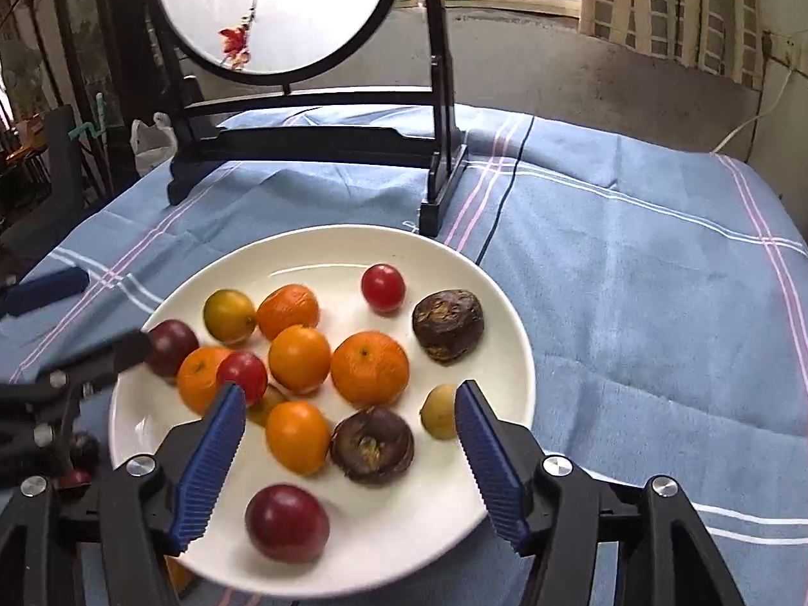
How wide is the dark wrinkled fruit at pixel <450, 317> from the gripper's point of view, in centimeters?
4.3 cm

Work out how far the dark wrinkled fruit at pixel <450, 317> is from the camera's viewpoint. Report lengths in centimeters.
22.5 cm

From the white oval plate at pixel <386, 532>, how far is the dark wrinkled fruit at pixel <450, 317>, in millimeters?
124 mm

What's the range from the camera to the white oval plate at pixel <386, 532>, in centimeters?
16.1 cm

